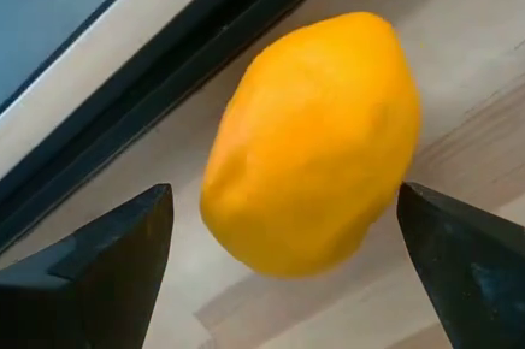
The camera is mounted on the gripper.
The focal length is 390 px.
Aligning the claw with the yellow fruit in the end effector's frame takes 0.003 m to the right and 0.017 m up.
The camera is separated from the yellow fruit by 0.097 m.
